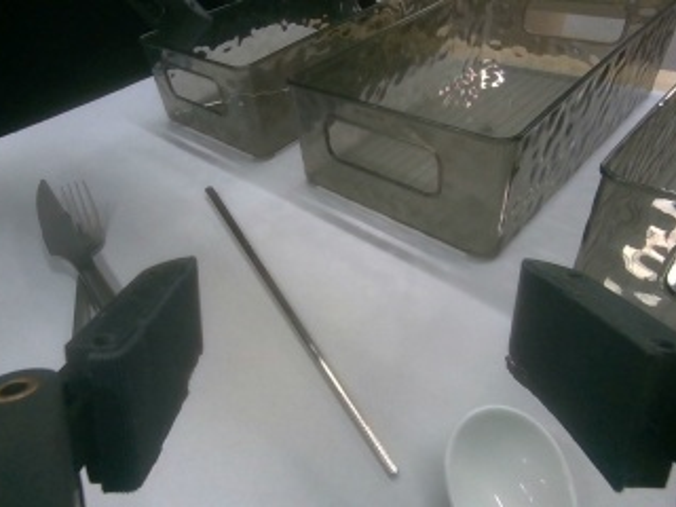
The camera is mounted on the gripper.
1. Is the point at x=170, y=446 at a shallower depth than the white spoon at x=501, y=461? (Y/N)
N
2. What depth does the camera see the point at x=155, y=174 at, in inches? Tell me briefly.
From the lens, the point at x=155, y=174 is about 14.5 in away.
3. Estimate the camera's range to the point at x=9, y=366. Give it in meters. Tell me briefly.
The point at x=9, y=366 sits 0.238 m from the camera.
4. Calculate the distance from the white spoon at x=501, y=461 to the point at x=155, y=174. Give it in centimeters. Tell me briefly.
Straight-line distance, the white spoon at x=501, y=461 to the point at x=155, y=174: 32.2 cm.
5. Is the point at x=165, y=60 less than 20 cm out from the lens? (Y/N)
N
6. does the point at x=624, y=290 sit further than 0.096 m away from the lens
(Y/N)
Y
